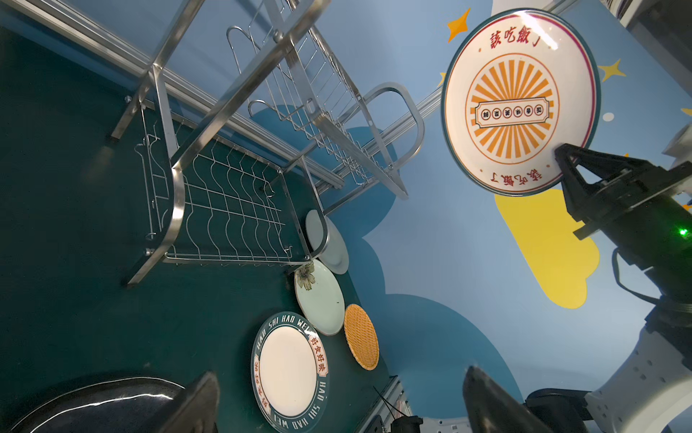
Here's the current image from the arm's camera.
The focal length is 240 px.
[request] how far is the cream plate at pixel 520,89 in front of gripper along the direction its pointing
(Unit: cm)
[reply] 26.8 centimeters
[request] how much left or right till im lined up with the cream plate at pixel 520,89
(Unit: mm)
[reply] right by 214 millimeters
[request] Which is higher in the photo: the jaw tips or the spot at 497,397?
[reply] the jaw tips
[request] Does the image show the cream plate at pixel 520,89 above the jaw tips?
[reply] yes
